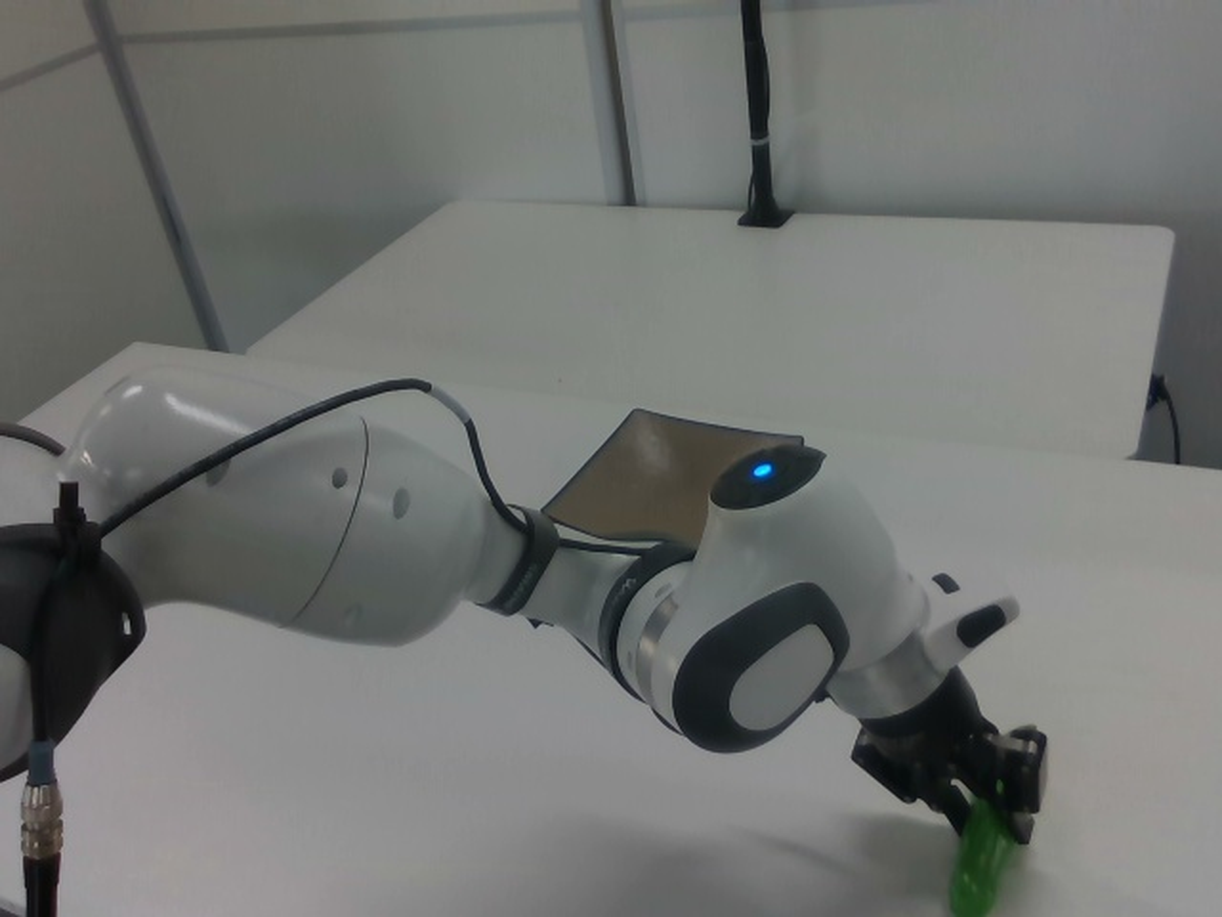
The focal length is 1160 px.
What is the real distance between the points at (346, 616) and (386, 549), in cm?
3.8
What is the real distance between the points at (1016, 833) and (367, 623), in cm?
51.1
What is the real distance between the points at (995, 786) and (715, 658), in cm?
27.3
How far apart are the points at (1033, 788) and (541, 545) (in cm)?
36.1
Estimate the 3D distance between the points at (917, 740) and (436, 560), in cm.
36.3
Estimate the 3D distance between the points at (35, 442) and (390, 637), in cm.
20.0
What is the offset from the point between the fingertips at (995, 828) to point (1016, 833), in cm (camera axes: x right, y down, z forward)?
0.5, -0.5, -2.8
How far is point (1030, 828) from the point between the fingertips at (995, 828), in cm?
3.6
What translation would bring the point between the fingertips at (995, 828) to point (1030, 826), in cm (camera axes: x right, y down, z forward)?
1.3, -1.1, -3.1
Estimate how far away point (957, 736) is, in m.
0.740
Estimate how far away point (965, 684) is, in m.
0.749
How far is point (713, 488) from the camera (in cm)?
68.2
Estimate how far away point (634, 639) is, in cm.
68.4
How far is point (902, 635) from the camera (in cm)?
69.2
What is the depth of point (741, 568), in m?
0.648
